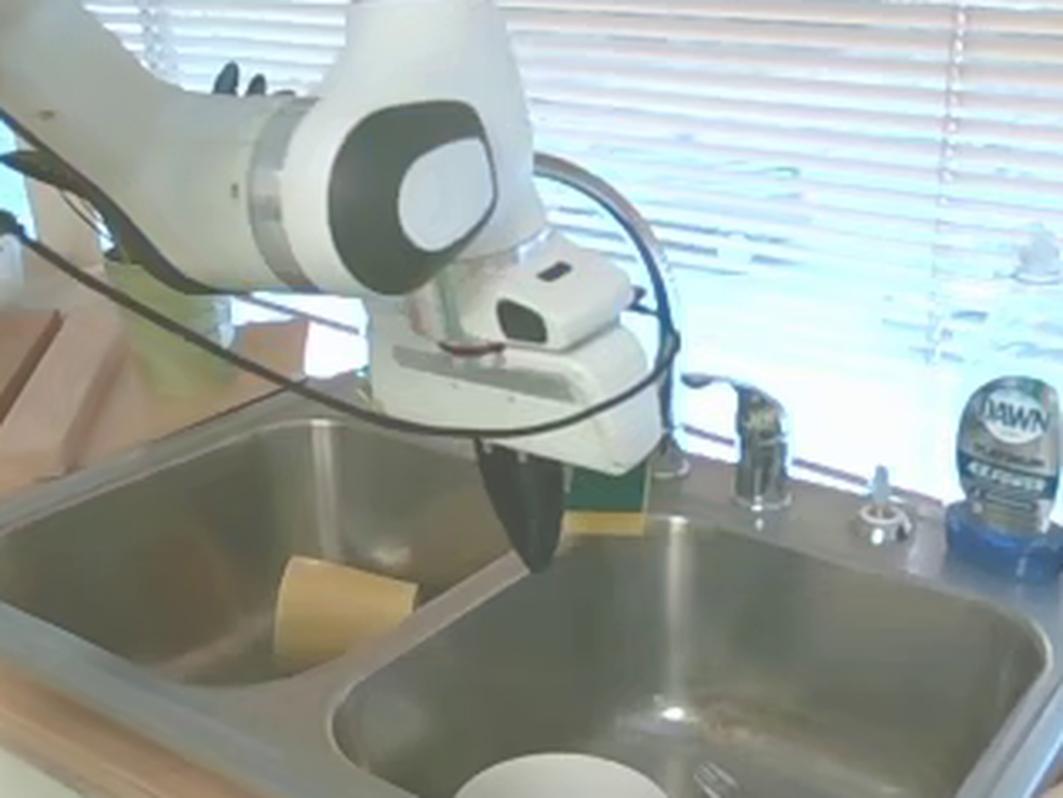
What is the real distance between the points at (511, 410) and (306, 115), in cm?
21.1
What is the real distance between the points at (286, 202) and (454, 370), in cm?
19.4
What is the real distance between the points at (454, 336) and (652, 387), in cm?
10.9
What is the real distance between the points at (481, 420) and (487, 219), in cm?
15.7
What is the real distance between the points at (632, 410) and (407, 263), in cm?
15.7
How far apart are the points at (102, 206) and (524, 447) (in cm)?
25.8
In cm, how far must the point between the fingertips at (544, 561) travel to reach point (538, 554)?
2.1
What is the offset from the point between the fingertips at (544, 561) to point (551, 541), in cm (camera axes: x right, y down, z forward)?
0.5, -1.3, -1.7
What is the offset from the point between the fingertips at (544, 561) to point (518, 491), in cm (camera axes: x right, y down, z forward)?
-1.4, -4.4, -4.0
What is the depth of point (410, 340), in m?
0.768
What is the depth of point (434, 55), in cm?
61.8
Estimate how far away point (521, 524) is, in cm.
80.3
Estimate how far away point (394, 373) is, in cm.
79.6
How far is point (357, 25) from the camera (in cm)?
62.1
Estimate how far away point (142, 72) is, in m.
0.607
